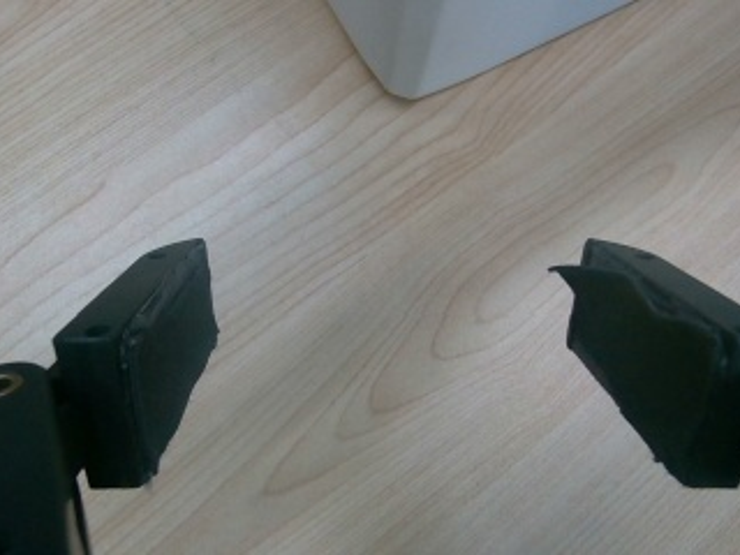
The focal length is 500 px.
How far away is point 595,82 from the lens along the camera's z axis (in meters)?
0.21

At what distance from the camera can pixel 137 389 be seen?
2.79 inches

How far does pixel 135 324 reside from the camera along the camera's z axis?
72 millimetres

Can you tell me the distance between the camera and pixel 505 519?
17.6 centimetres

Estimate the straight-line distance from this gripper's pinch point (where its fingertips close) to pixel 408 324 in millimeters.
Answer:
78

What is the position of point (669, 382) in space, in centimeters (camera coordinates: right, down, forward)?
(4.7, 1.7, 8.1)

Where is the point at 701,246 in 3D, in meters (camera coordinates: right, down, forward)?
(0.132, -0.012, 0.202)

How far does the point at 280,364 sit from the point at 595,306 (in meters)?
0.12

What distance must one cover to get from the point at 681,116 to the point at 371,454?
188 millimetres

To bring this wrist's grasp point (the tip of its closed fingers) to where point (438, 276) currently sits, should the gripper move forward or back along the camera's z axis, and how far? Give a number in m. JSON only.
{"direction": "forward", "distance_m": 0.081}

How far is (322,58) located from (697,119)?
0.16 meters

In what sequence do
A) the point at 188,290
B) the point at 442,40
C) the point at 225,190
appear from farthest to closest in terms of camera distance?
the point at 225,190
the point at 442,40
the point at 188,290

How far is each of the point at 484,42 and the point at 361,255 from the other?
91mm

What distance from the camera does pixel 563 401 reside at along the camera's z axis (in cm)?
18.5

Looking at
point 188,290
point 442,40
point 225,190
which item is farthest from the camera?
point 225,190

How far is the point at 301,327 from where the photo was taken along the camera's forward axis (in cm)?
18.5

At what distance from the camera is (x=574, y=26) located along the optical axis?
8.46 inches

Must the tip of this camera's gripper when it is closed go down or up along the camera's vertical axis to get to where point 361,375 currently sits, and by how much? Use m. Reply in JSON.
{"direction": "down", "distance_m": 0.034}

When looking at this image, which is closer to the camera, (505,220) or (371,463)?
(371,463)

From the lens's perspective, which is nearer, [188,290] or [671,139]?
[188,290]

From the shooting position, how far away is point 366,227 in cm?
19.5

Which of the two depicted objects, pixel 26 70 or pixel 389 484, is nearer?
pixel 389 484

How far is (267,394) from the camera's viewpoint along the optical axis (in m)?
0.18

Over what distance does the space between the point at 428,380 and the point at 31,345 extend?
0.14 metres

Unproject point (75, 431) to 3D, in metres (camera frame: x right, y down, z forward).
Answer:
(-0.042, 0.022, 0.071)

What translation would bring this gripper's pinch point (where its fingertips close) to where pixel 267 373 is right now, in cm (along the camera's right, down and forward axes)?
(-4.4, 3.3, 6.9)

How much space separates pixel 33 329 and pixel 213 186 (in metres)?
0.08
